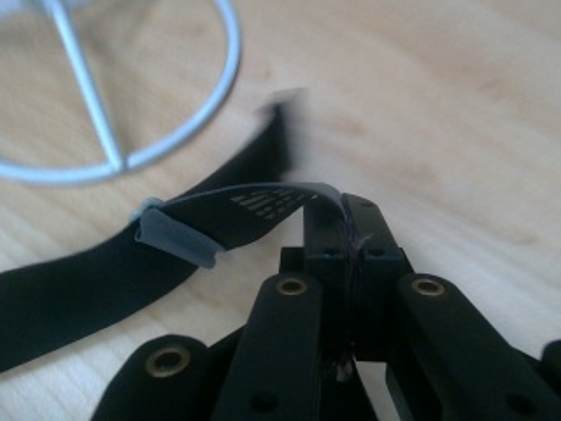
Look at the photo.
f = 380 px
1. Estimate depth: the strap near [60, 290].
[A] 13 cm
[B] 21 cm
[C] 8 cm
A
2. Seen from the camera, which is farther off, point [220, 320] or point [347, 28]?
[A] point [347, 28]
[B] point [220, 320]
A
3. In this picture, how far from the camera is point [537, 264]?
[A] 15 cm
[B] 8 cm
A
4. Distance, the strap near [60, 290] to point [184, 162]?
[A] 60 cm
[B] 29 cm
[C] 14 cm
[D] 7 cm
D
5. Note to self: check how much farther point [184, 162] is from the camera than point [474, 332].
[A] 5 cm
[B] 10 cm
B
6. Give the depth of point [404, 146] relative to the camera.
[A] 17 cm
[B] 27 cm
A
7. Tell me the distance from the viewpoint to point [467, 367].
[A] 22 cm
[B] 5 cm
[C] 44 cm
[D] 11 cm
B
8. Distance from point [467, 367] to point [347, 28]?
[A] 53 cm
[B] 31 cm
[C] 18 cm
C
